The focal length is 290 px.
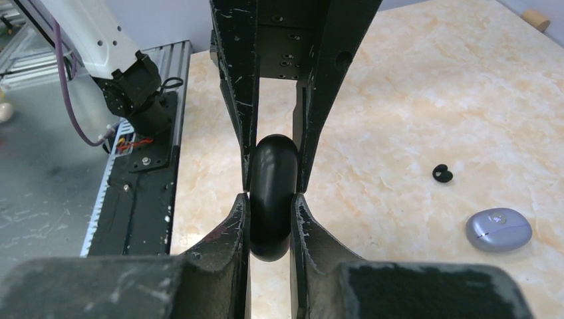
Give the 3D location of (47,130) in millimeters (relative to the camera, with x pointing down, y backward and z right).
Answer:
(-64, -588, -485)

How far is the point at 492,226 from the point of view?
31.7 centimetres

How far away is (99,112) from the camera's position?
1.967ft

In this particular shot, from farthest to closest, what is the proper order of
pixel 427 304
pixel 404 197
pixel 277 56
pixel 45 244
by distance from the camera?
pixel 45 244, pixel 404 197, pixel 277 56, pixel 427 304

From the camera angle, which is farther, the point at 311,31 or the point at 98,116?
the point at 98,116

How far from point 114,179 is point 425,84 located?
558mm

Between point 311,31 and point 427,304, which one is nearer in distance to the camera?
point 427,304

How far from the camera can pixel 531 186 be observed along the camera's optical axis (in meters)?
0.366

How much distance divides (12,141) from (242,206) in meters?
0.713

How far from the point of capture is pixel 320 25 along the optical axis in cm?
13.1

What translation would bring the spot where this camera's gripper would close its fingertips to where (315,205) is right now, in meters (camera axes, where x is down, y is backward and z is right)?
(0.040, -0.250, 0.050)

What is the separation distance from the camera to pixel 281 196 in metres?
0.138

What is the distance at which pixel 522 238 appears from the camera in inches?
12.14

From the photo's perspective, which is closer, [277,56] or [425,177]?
[277,56]

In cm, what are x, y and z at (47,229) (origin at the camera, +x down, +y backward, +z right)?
(10.4, -43.5, -35.9)

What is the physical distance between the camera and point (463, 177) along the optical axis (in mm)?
389

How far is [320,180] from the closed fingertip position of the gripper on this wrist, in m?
0.279

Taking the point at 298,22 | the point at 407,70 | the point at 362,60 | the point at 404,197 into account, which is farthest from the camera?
the point at 362,60

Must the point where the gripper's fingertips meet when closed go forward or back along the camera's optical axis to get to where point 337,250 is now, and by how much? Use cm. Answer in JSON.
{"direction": "back", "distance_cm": 7.1}

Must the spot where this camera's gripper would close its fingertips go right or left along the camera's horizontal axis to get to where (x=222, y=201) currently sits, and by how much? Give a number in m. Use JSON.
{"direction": "left", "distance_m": 0.084}

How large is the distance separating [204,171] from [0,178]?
0.395 m

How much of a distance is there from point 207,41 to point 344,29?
704 millimetres

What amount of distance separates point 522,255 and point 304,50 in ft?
1.133

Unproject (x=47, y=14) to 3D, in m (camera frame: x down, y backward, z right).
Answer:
(-0.327, -0.634, -0.523)

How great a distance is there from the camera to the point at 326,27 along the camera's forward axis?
12.3 centimetres

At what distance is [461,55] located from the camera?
1.765 ft

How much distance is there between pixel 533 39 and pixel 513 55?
0.066 m
